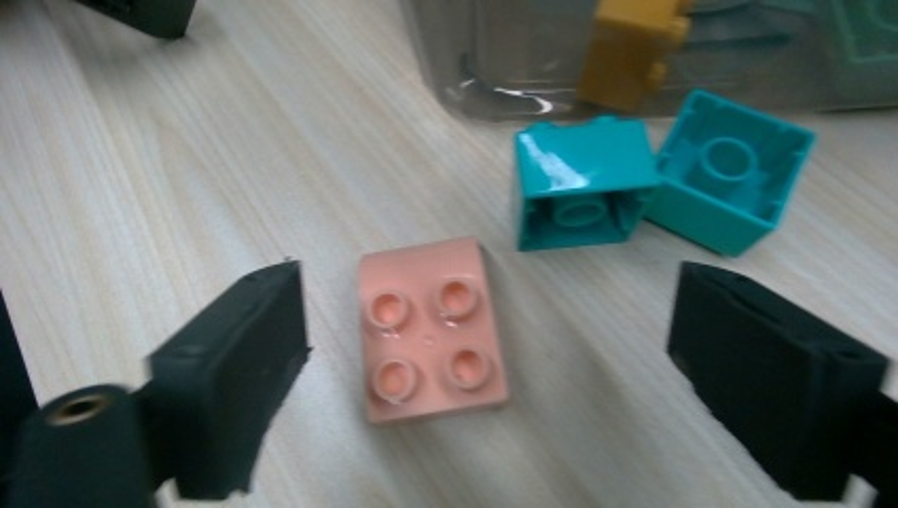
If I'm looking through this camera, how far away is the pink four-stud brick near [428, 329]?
Around 10.9 cm.

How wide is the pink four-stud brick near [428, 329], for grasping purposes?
Around 3.1 cm.

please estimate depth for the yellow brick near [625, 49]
Around 12.5 cm.

